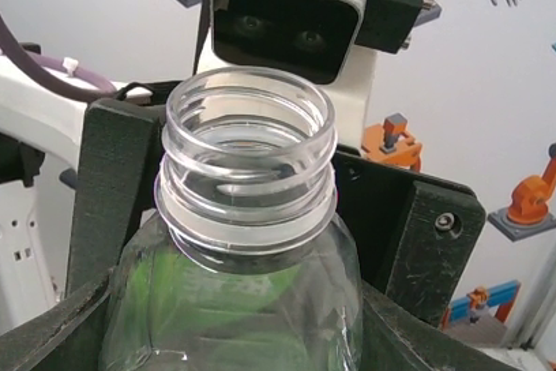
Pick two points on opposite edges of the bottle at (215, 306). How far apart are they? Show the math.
Physical span ~ 5.4 cm
Endpoints: (109, 306), (360, 306)
Span in pixels = 360 - 109 = 251 px
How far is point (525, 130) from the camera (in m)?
0.786
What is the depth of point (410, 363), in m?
0.088
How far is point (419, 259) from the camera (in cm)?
15.5
